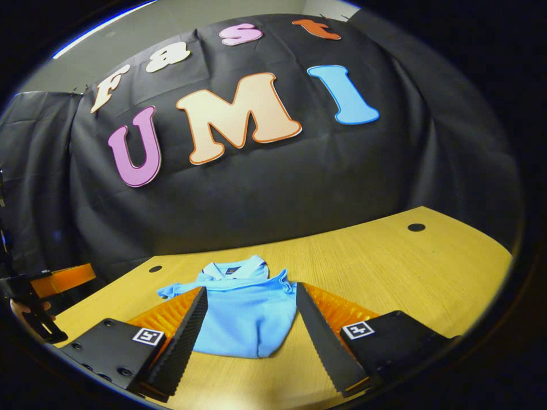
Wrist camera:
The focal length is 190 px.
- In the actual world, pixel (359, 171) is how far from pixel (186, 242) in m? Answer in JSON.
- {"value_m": 0.659}
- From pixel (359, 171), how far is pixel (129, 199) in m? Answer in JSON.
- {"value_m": 0.816}
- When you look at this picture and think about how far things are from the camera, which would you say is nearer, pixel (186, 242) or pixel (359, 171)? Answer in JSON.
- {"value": "pixel (359, 171)"}
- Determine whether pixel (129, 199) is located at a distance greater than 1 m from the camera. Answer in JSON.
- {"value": false}
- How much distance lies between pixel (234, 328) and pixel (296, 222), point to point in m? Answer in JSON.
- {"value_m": 0.404}
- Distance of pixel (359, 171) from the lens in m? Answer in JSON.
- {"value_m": 0.519}
